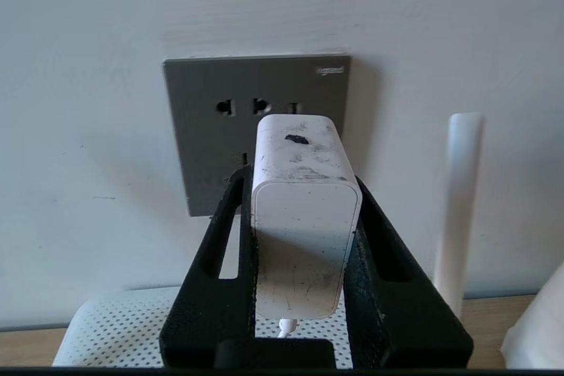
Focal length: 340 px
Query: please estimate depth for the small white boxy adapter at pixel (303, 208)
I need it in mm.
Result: 95 mm
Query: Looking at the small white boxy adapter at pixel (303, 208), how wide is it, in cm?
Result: 3.0 cm
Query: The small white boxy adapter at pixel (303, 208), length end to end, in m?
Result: 0.072 m
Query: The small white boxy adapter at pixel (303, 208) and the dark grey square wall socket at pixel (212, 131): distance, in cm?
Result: 10.9 cm
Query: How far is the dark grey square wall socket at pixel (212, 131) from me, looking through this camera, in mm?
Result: 189 mm
